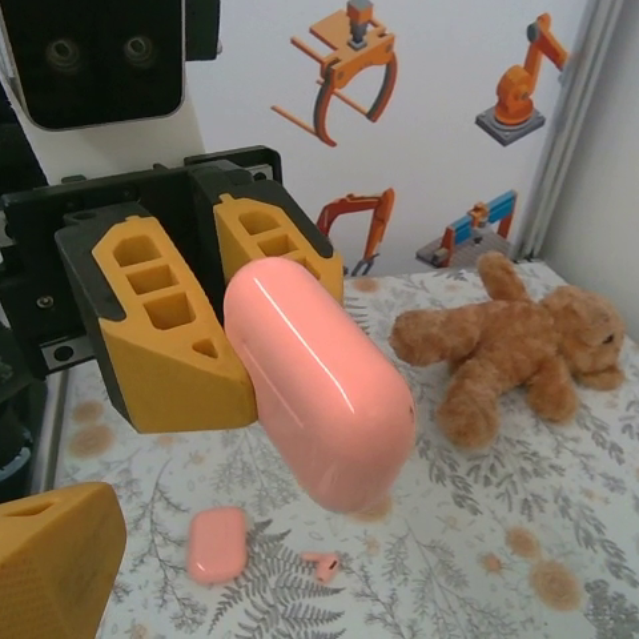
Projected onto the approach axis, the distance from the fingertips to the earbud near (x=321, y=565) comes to 21.6 cm.
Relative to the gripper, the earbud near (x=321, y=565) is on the left.
